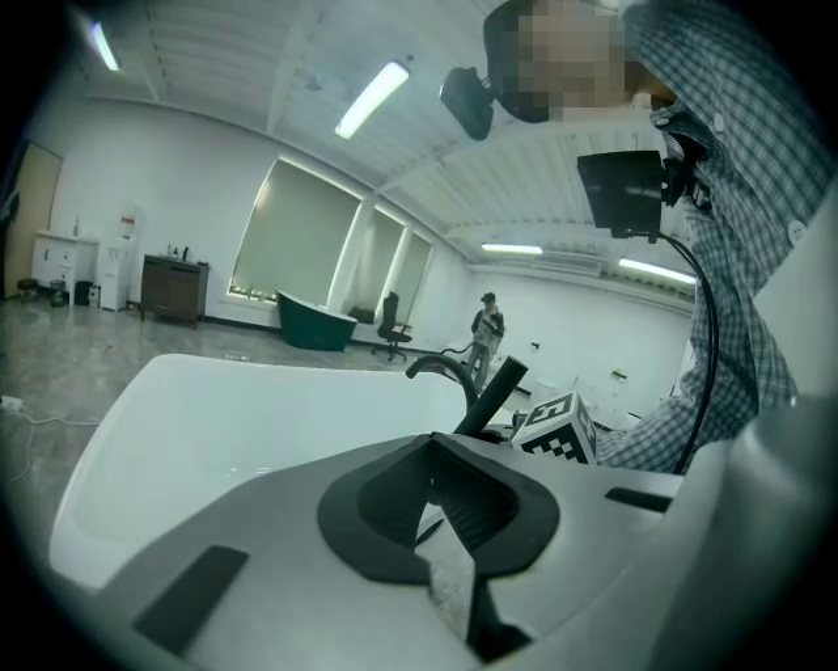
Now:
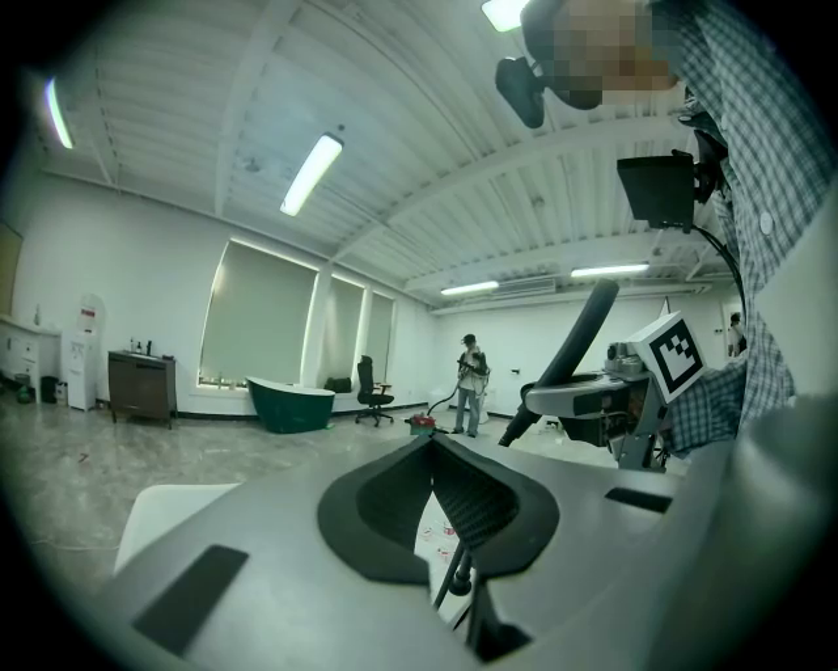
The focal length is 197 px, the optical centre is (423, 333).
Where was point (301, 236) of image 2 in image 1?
[351, 162]
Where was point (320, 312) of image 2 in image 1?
[357, 241]
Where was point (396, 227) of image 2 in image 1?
[449, 167]
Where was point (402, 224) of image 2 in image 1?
[457, 165]
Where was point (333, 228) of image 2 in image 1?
[384, 158]
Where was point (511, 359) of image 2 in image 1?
[534, 333]
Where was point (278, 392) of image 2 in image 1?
[304, 308]
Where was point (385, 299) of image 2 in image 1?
[424, 242]
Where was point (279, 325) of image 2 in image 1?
[315, 247]
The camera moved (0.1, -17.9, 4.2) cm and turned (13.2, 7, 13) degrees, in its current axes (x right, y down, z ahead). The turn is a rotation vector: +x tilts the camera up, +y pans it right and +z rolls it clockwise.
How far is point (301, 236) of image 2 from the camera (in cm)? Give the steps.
In image 1: (351, 162)
Lens distortion: too large to triangulate
Estimated depth ~ 311.9 cm
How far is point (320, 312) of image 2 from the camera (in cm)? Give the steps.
In image 1: (357, 241)
Lens distortion: small
Corrected for the turn = (357, 241) rotated by (-13.2, -7, -13) degrees = (321, 307)
Disparity in y = 307 - 312 = -5 px, too small to triangulate
Estimated depth ~ 378.2 cm
